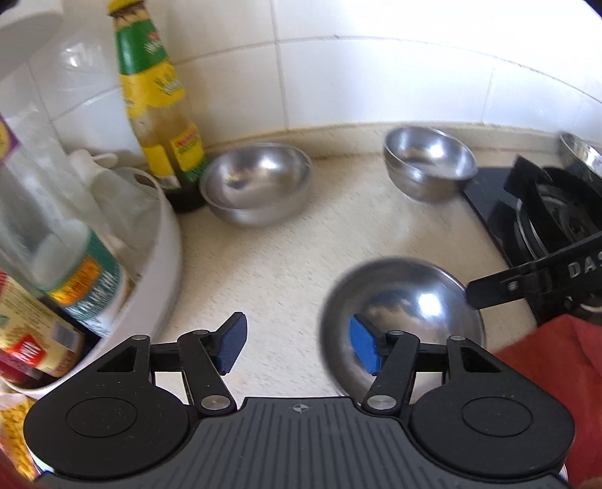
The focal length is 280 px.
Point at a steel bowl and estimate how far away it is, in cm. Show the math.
Position in the image: (256, 186)
Edges: (203, 197), (311, 174)
Span in pixels = sqrt((311 - 203)^2 + (197 - 174)^2) = 110 px
Actual span: about 11.3 cm
Distance = focal length * actual span / span in pixels = 280 * 11.3 / 110 = 28.8 cm
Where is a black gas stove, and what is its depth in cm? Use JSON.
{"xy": [538, 214], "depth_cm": 22.4}
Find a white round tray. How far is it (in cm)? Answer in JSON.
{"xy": [145, 313], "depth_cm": 20.8}
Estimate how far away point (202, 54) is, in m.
0.24
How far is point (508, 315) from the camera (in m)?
0.20
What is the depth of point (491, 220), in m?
0.27
